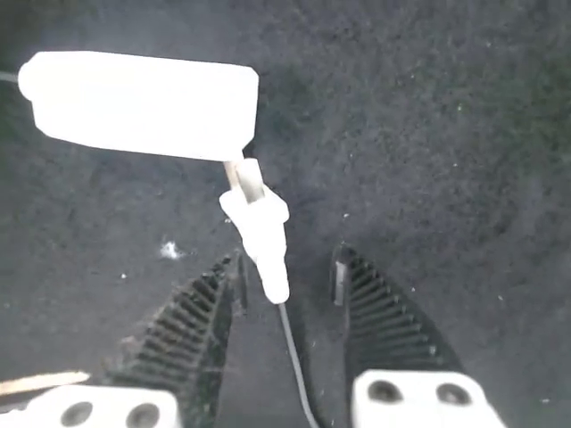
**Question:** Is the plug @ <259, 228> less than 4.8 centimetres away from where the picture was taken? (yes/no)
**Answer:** no

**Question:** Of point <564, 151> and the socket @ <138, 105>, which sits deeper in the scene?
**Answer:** point <564, 151>

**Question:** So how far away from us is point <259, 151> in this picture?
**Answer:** 12.4 centimetres

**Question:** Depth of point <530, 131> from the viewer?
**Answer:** 12.2 centimetres

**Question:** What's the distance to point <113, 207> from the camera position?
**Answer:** 13.2 centimetres

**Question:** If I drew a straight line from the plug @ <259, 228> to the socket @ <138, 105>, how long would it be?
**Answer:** 4.6 centimetres

